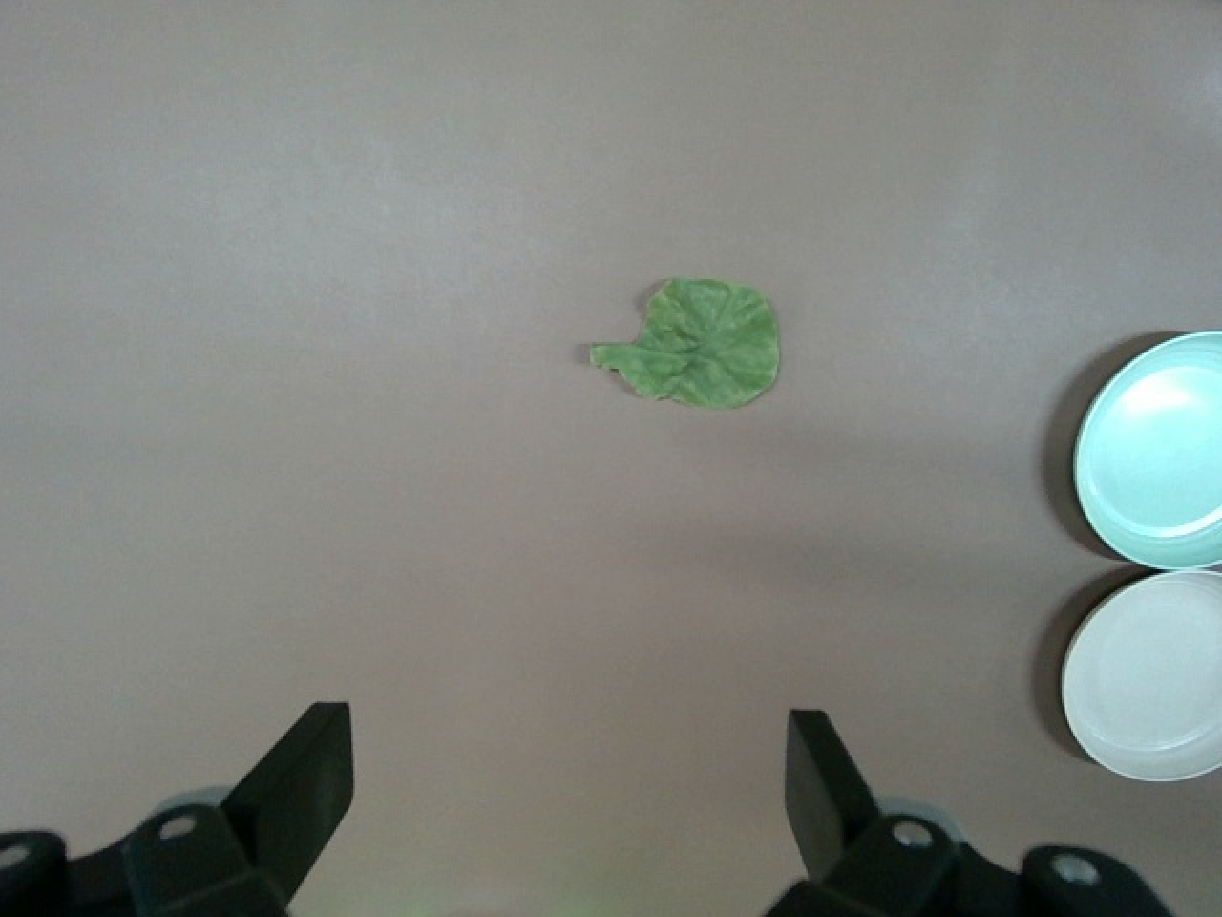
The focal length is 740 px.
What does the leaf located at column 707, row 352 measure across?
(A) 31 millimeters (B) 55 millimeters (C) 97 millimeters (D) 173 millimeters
C
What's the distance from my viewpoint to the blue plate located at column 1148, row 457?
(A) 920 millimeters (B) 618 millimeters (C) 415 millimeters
B
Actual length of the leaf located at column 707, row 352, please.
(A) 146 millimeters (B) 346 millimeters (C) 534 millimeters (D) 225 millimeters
A
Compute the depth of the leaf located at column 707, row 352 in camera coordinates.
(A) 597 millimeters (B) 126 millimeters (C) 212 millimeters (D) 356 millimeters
A
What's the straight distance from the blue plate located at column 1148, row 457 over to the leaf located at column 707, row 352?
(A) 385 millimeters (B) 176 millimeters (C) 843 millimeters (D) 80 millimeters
A
